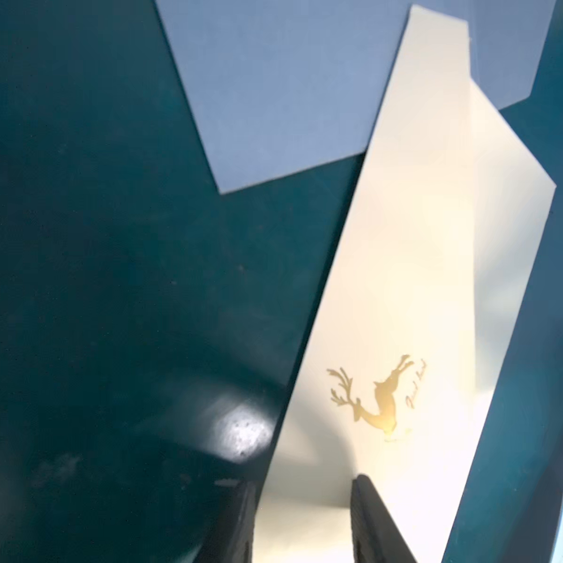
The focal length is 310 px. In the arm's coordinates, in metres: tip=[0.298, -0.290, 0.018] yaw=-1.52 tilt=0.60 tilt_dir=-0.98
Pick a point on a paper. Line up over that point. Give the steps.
Paper: at (281, 67)
Going straight down, the gripper lands at: (295, 470)
Offset right in the picture ≈ -0.004 m
Offset up in the picture ≈ 0.105 m
Picture right, in the arm's axes = (cos(yaw), sin(yaw)) = (cos(-1.52), sin(-1.52)) = (0.051, -0.999)
Picture up, in the arm's axes = (-sin(yaw), cos(yaw)) = (0.999, 0.051)
Move = offset right · picture right + offset up · picture up = -0.004 · (0.051, -0.999) + 0.105 · (0.999, 0.051) = (0.105, 0.009) m
New position = tip + move = (0.298, -0.290) + (0.105, 0.009) = (0.403, -0.281) m
Length of the move = √(0.105² + 0.009²) = 0.105 m
Lined up to begin with (within 0.02 m)? 0.105 ≥ 0.02, so no
